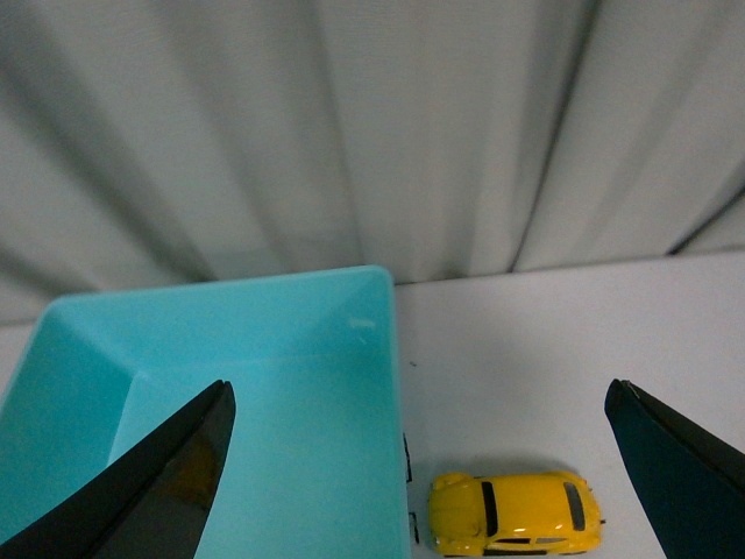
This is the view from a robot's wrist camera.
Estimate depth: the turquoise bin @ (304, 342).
36.2 centimeters, roughly.

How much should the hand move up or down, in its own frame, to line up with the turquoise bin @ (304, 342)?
The gripper should go 15.0 centimeters down.

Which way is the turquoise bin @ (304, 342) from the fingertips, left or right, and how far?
Around 6.1 centimeters left.

